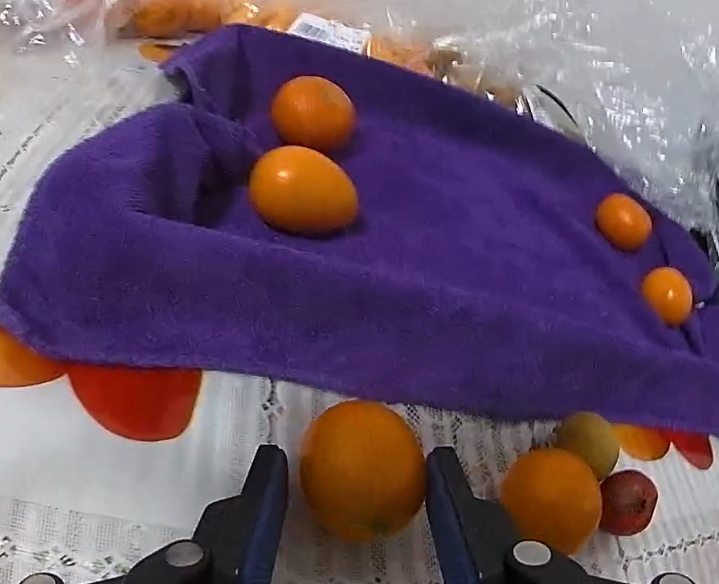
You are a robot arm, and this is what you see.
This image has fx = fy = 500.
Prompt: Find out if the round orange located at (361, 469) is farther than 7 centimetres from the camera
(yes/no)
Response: yes

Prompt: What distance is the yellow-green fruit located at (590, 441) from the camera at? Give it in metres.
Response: 0.148 metres

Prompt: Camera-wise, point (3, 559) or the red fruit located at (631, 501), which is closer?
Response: point (3, 559)

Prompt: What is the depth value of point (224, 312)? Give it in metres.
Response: 0.131 metres

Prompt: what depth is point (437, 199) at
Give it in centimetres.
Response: 24.8 centimetres

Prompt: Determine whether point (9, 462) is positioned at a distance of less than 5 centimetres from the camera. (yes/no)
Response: no

